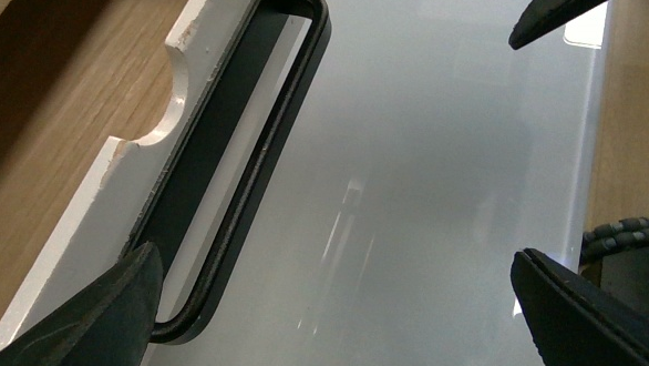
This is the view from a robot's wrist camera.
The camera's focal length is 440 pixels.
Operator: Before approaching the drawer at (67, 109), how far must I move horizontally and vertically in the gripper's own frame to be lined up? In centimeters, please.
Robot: left 14.2, down 3.0
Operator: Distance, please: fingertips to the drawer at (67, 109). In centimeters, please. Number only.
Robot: 21.8
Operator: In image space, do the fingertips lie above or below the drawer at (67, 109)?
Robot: below
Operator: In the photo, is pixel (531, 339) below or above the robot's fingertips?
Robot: below
